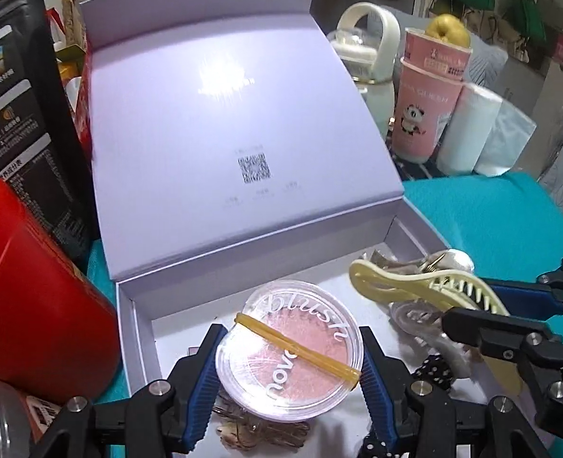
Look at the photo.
real distance the surface at 55,327 to the surface at 233,373: 12cm.
the surface at 238,361 compared to the surface at 63,153, nearer: The surface at 238,361.
estimated depth of the surface at 233,373: 9cm.
the surface at 238,361 / the surface at 335,369 distance: 3cm.
the surface at 259,188 distance to camera: 19cm.
distance between the surface at 259,188 and the surface at 476,158: 33cm.
the surface at 476,158 depth: 34cm.
